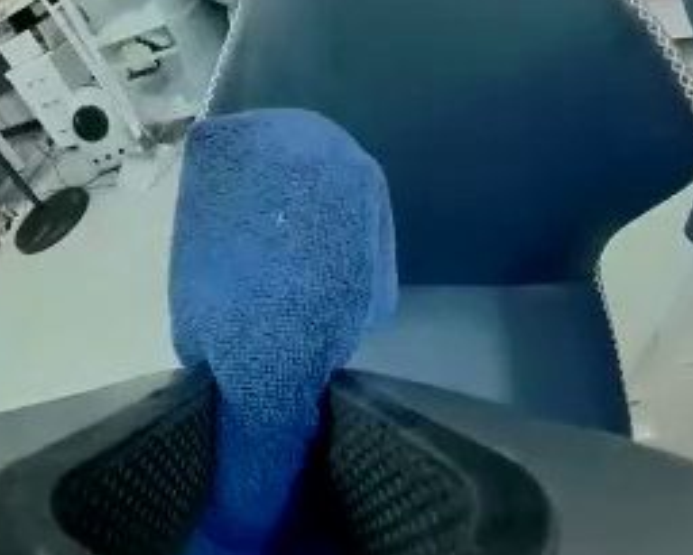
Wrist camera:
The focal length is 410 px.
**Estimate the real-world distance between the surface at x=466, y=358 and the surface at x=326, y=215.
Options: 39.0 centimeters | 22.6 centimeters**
39.0 centimeters

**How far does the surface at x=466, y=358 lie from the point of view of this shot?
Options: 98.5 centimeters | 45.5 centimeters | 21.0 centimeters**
45.5 centimeters

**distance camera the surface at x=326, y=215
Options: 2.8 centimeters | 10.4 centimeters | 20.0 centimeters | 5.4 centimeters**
10.4 centimeters

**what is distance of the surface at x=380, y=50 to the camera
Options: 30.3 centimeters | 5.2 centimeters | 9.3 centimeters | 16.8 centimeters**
30.3 centimeters

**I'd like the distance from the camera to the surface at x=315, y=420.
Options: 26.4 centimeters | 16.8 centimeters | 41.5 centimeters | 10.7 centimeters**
10.7 centimeters

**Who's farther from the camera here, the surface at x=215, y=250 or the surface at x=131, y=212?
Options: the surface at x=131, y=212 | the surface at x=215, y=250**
the surface at x=131, y=212

